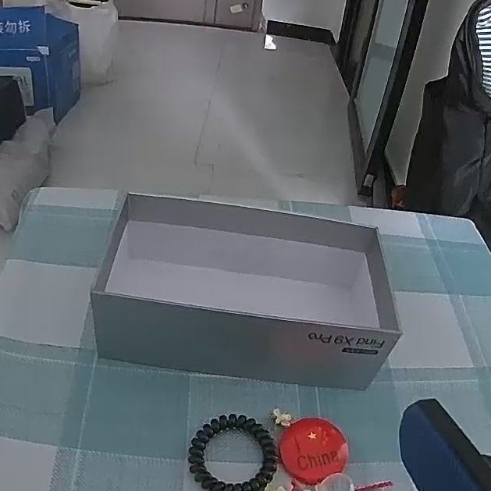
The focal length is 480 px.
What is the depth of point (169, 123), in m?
1.43
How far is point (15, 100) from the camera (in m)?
1.08
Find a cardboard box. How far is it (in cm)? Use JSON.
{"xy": [30, 45], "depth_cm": 119.0}
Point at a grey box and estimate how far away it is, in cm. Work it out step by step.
Pixel: (221, 289)
Opposite edges: (236, 376), (260, 209)
Size in pixels = √((260 - 236)² + (376 - 209)²) = 169 px
Real size ≈ 11.6 cm
Depth = focal length · real size / size in pixels = 480 · 11.6 / 169 = 32.9 cm
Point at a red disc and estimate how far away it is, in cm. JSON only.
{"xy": [311, 444], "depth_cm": 26.4}
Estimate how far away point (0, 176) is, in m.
0.97
